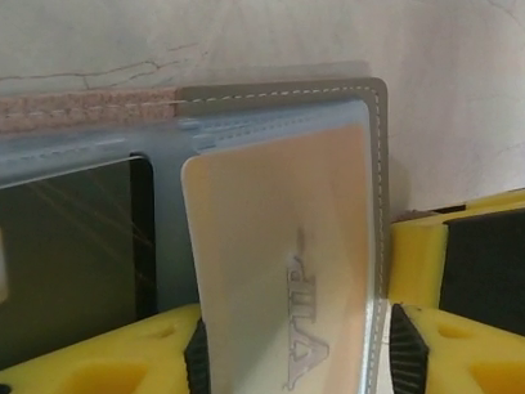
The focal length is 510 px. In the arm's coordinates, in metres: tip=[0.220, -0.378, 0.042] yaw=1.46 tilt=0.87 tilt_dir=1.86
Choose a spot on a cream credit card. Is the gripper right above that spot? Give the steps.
Cream credit card: pixel (286, 307)
Where the gripper would land: (278, 318)
Offset right in the picture ≈ 0.003 m
Offset up in the picture ≈ 0.001 m
Picture right, in the arm's axes = (cos(yaw), sin(yaw)) = (cos(1.46), sin(1.46)) = (0.111, 0.994)
Picture up, in the arm's axes = (-sin(yaw), cos(yaw)) = (-0.994, 0.111)
Move = offset right × picture right + offset up × picture up = 0.003 × (0.111, 0.994) + 0.001 × (-0.994, 0.111) = (-0.001, 0.003) m
Target = tip + move = (0.220, -0.378) + (-0.001, 0.003) = (0.219, -0.375) m
Length of the move = √((-0.001)² + 0.003²) = 0.003 m
Lined up (within 0.02 m)? 0.003 < 0.02, so yes
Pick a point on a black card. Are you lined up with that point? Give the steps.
Black card: pixel (16, 281)
Where the gripper would land: (278, 318)
Offset right in the picture ≈ -0.041 m
Offset up in the picture ≈ 0.018 m
Picture right, in the arm's axes = (cos(yaw), sin(yaw)) = (cos(1.46), sin(1.46)) = (0.111, 0.994)
Picture up, in the arm's axes = (-sin(yaw), cos(yaw)) = (-0.994, 0.111)
Move = offset right × picture right + offset up × picture up = -0.041 × (0.111, 0.994) + 0.018 × (-0.994, 0.111) = (-0.022, -0.039) m
Target = tip + move = (0.220, -0.378) + (-0.022, -0.039) = (0.198, -0.417) m
Length of the move = √((-0.022)² + (-0.039)²) = 0.045 m
Lined up (within 0.02 m)? 0.045 ≥ 0.02, so no
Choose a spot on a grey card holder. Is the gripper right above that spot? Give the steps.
Grey card holder: pixel (274, 98)
Where the gripper would land: (278, 318)
Offset right in the picture ≈ 0.013 m
Offset up in the picture ≈ 0.042 m
Picture right, in the arm's axes = (cos(yaw), sin(yaw)) = (cos(1.46), sin(1.46)) = (0.111, 0.994)
Picture up, in the arm's axes = (-sin(yaw), cos(yaw)) = (-0.994, 0.111)
Move = offset right × picture right + offset up × picture up = 0.013 × (0.111, 0.994) + 0.042 × (-0.994, 0.111) = (-0.040, 0.018) m
Target = tip + move = (0.220, -0.378) + (-0.040, 0.018) = (0.180, -0.360) m
Length of the move = √((-0.040)² + 0.018²) = 0.044 m
Lined up (within 0.02 m)? 0.044 ≥ 0.02, so no
